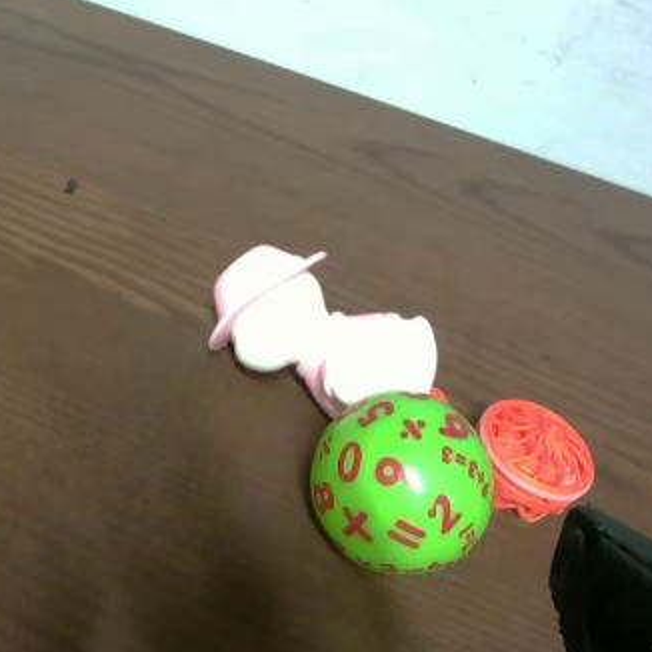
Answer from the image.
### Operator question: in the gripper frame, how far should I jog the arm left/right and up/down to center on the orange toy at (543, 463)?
right: 13.3 centimetres and down: 10.8 centimetres

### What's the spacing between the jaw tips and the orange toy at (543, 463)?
22.9 centimetres

